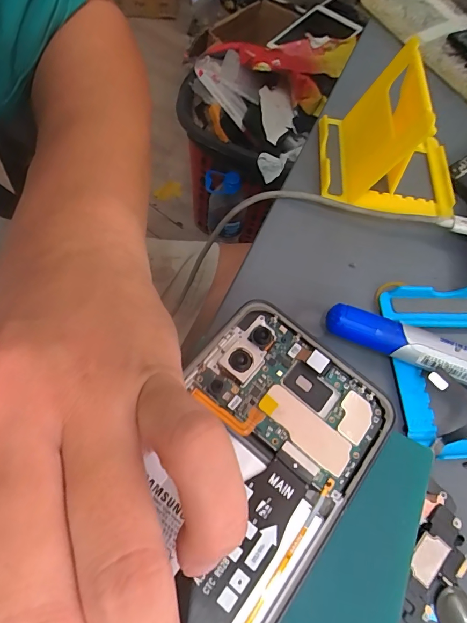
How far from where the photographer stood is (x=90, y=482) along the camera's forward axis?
3.43 inches

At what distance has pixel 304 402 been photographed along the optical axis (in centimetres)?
15.2

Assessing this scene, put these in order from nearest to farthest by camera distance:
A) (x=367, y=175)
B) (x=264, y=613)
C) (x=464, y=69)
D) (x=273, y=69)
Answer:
(x=264, y=613)
(x=367, y=175)
(x=464, y=69)
(x=273, y=69)

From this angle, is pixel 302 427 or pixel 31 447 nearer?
pixel 31 447

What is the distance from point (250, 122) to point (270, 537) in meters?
0.763

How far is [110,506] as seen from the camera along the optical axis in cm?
8.5

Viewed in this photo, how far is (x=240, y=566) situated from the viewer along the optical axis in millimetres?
123

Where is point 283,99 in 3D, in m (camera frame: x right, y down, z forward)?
(0.099, -0.422, 0.765)

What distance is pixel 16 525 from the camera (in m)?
0.079

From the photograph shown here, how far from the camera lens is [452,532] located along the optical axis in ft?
0.507

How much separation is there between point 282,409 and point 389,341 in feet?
0.208

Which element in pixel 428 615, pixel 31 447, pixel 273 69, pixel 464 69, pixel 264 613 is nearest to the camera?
pixel 31 447

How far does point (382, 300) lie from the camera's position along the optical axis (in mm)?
199

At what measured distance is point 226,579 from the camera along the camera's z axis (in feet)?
0.397

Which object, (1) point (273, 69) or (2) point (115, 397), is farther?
(1) point (273, 69)

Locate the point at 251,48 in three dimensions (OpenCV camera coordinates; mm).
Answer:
(38, -557, 812)

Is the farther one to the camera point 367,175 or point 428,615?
point 367,175

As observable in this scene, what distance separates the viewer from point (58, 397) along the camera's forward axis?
9.5cm

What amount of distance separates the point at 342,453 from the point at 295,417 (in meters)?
0.021

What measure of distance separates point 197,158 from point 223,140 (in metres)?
0.116

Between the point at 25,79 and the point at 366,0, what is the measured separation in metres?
0.271

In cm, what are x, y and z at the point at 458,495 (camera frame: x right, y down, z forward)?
(9.6, 7.9, 16.3)

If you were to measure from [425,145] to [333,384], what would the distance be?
0.185 meters
